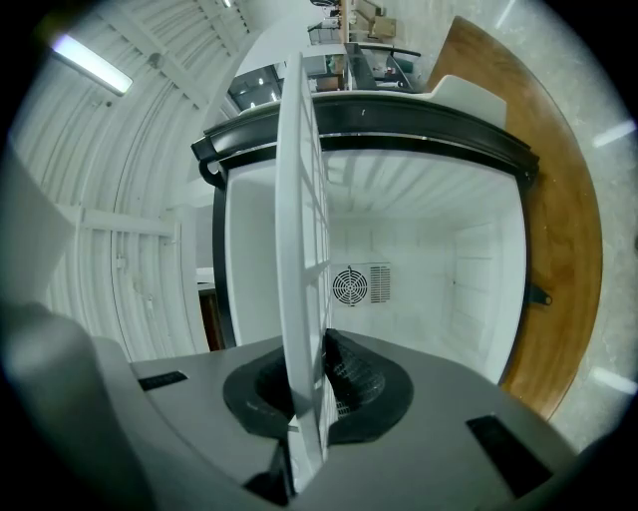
Query: does the spot at pixel x=188, y=184 sit further than 3000 mm away from the lens
(Y/N)
Result: N.
Query: What's the 3D distance the spot at pixel x=421, y=266 to the spot at pixel x=253, y=129? Tell me briefly.
Result: About 403 mm.
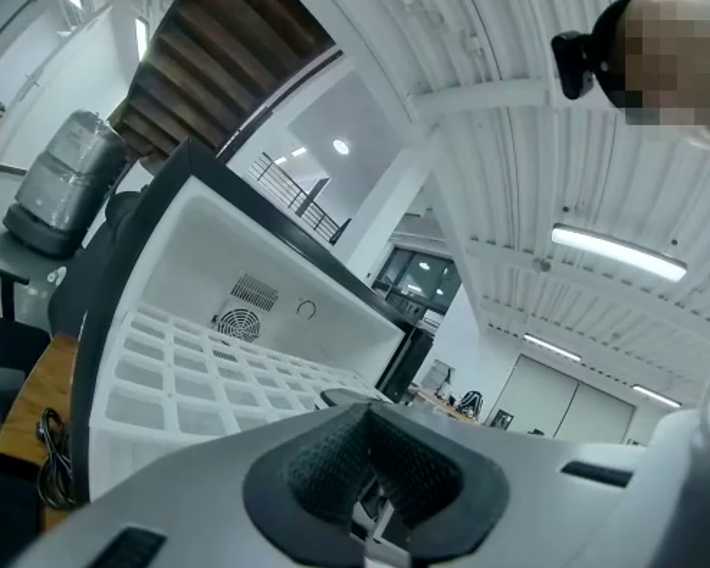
Query: does the spot at pixel x=459, y=309 sit further than 4200 mm away from the lens
(Y/N)
Result: Y.
Query: What's the 3D distance the spot at pixel x=513, y=248 to the spot at pixel x=470, y=363? Tell me briefly.
Result: About 3693 mm.
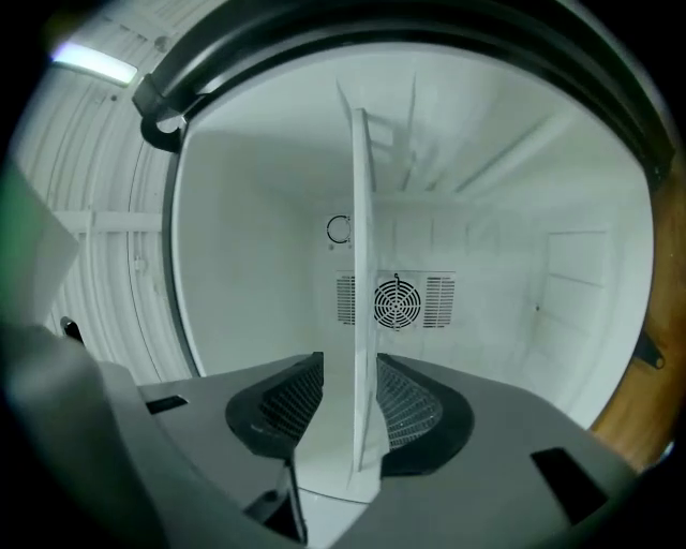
Query: does the round fan grille seen at x=397, y=302 sit further than 570 mm away from the lens
(Y/N)
Result: N.
Query: What's the 3D distance the spot at pixel x=427, y=218 to the round fan grille seen at x=397, y=302? Tell me briefly.
Result: About 140 mm.
